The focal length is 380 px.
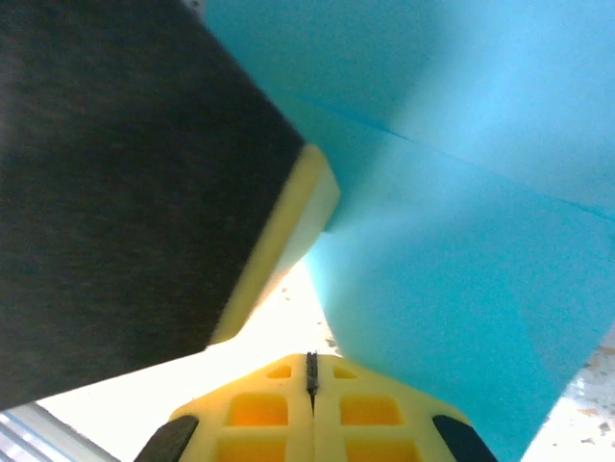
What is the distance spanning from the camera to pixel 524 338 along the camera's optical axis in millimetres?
81

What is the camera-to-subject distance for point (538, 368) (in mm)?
81

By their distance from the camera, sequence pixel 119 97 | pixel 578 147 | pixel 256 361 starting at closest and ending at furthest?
pixel 119 97, pixel 578 147, pixel 256 361

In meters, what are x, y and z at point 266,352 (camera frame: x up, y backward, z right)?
(-0.035, -0.113, -0.013)

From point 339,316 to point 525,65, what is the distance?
6.8 cm

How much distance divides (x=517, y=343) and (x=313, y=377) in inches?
1.78

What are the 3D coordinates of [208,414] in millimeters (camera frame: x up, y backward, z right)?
(-31, -64, -17)

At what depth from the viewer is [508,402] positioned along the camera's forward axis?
8.7cm

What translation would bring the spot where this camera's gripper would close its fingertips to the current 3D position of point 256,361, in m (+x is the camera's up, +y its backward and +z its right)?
(-0.004, -0.023, -0.018)

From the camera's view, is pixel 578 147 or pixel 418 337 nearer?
pixel 578 147

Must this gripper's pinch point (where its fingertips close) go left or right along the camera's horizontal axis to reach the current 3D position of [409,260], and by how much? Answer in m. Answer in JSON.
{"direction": "right", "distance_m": 0.022}

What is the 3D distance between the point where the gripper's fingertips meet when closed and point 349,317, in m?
0.017

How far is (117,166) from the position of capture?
3.7 centimetres

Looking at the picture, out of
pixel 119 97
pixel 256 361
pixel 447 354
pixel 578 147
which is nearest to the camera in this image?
pixel 119 97

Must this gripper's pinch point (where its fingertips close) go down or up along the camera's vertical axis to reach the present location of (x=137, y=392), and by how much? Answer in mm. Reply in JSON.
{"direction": "down", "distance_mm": 28}

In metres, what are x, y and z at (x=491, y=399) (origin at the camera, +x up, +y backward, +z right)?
(-0.039, -0.088, 0.043)

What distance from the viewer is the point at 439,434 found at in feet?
0.189

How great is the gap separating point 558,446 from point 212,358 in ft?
0.319

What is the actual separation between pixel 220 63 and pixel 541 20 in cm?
5.8

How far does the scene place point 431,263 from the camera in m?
0.084

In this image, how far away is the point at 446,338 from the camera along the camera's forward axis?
0.289 feet

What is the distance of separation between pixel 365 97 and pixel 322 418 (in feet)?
0.203

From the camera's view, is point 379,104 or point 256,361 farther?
point 256,361

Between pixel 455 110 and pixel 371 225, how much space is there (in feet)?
0.098

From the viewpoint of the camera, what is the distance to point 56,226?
3.7 centimetres

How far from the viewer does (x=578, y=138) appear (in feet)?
0.216
